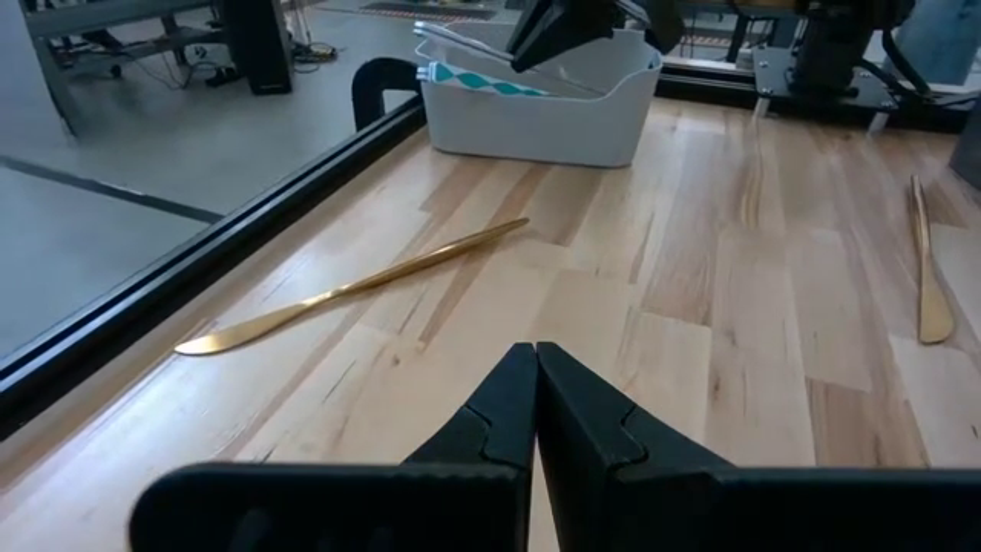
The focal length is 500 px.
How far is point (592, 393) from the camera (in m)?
0.079
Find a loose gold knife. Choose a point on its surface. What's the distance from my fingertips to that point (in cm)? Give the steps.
Where the fingertips would meet: pixel (539, 367), depth ≈ 11.0 cm
Loose gold knife: pixel (351, 287), depth ≈ 28.8 cm
Forward = object depth - fingertip depth = 28.8 - 11.0 = 17.8 cm
Right of the fingertips ≈ -9.2 cm
Down from the fingertips ≈ -1.5 cm
Distance = sqrt(forward^2 + right^2 + down^2) = sqrt(17.8^2 + (-9.2)^2 + (-1.5)^2) = 20.1 cm
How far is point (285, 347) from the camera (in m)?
0.253
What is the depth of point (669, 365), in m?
0.246
